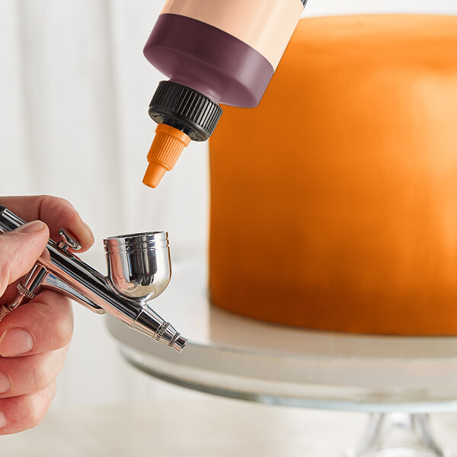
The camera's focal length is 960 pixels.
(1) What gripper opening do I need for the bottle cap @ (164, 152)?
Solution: Looks like 1.2 cm.
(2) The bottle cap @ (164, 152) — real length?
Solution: 2.6 cm end to end.
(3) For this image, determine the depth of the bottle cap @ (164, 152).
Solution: Estimated at 39.9 cm.
